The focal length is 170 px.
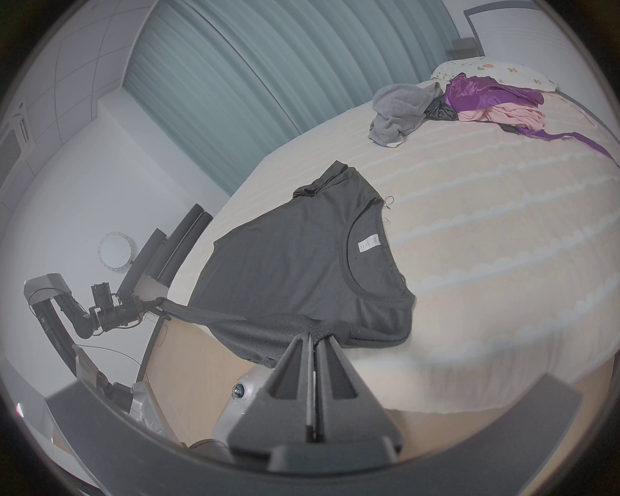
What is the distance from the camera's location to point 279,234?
0.389m

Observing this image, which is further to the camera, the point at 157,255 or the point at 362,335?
the point at 157,255

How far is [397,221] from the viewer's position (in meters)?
0.232

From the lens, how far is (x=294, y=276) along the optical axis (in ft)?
0.913

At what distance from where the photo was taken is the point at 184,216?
6.553ft

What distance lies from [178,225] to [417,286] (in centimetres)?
256.3

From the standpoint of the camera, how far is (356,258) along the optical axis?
23.1 cm

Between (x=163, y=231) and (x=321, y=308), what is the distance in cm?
255.9

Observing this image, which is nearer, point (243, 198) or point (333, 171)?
point (333, 171)

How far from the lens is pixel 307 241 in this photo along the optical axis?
31.8cm

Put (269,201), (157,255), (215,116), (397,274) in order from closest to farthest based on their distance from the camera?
(397,274)
(269,201)
(215,116)
(157,255)

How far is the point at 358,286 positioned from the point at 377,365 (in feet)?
0.311

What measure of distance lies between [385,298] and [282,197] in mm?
447

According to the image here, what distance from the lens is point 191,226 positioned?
6.657 ft

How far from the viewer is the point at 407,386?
0.116 m

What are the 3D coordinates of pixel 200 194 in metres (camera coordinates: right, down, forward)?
(-1.622, -0.799, 2.139)

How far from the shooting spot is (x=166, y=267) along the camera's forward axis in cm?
170.3

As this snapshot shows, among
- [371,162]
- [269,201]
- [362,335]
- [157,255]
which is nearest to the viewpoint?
[362,335]

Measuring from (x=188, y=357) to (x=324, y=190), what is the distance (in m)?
1.566

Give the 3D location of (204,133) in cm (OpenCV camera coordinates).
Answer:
(-128.6, -140.6, 158.3)

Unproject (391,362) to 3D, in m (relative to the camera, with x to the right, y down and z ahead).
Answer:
(0.081, 0.113, 0.136)

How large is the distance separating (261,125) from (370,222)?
1.806 metres
